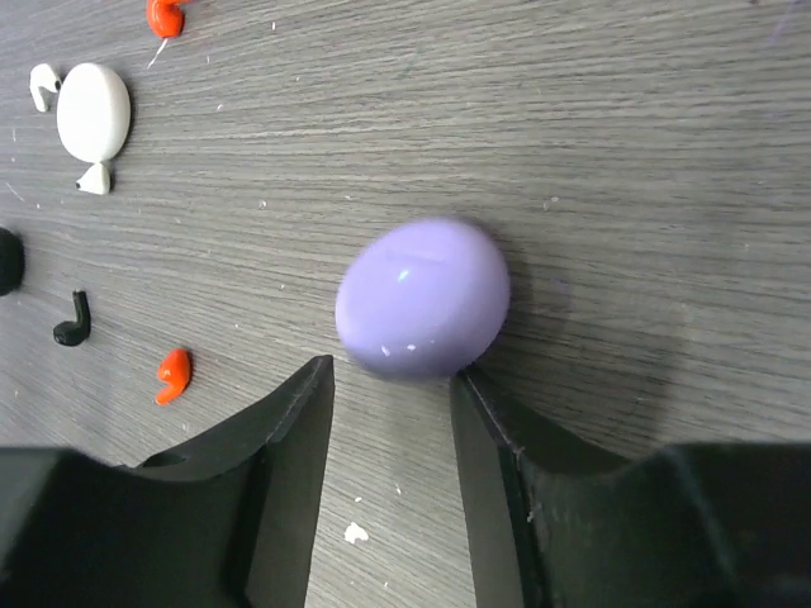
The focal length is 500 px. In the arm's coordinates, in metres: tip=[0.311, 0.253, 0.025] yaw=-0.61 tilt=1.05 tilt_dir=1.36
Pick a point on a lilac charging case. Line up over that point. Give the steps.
Lilac charging case: pixel (423, 294)
Going straight down, the gripper lands at: (391, 369)
Gap right in the picture ≈ 0.022 m
Gap up in the picture ≈ 0.020 m
Picture right, in the arm's axes = (cos(yaw), sin(yaw)) = (cos(-0.61), sin(-0.61)) = (0.820, -0.573)
Picture up, in the arm's axes = (-sin(yaw), cos(yaw)) = (0.573, 0.820)
Move = gap right × picture right + gap up × picture up = 0.022 × (0.820, -0.573) + 0.020 × (0.573, 0.820) = (0.029, 0.004) m
Target = tip + move = (0.311, 0.253) + (0.029, 0.004) = (0.340, 0.257) m
Distance to move = √(0.029² + 0.004²) = 0.029 m
Lined up before the move (within 0.02 m)? 0.029 ≥ 0.02, so no
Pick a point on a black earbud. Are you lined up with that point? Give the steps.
Black earbud: pixel (71, 332)
Going straight down, the gripper lands at: (391, 369)
Gap right in the picture ≈ -0.227 m
Gap up in the picture ≈ 0.012 m
Picture right, in the arm's axes = (cos(yaw), sin(yaw)) = (cos(-0.61), sin(-0.61)) = (0.820, -0.573)
Picture up, in the arm's axes = (-sin(yaw), cos(yaw)) = (0.573, 0.820)
Move = gap right × picture right + gap up × picture up = -0.227 × (0.820, -0.573) + 0.012 × (0.573, 0.820) = (-0.179, 0.140) m
Target = tip + move = (0.311, 0.253) + (-0.179, 0.140) = (0.132, 0.393) m
Distance to move = √((-0.179)² + 0.140²) = 0.227 m
Lined up (within 0.02 m)? 0.227 ≥ 0.02, so no
